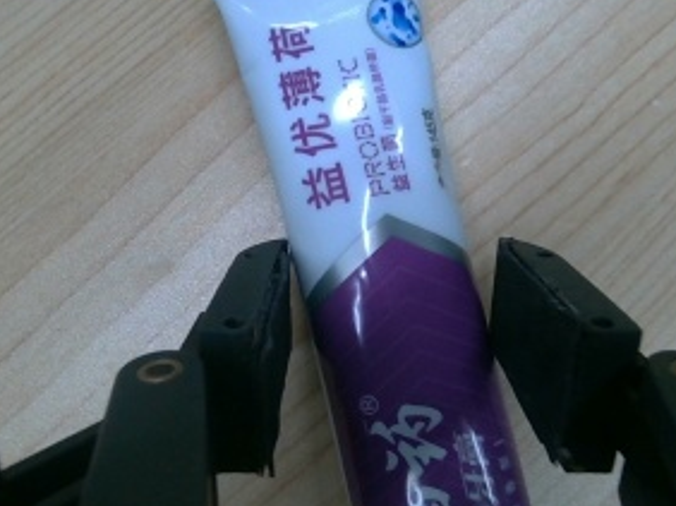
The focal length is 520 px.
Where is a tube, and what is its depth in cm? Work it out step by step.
Location: (322, 17)
Edges: (298, 272), (462, 237)
Apparent size = sqrt((462 - 298)^2 + (272 - 237)^2) = 168 px
Actual size: about 3.3 cm
Distance from the camera = focal length * actual size / apparent size = 520 * 3.3 / 168 = 10.2 cm
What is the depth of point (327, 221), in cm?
9.9
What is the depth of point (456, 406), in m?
0.10
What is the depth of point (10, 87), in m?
0.12
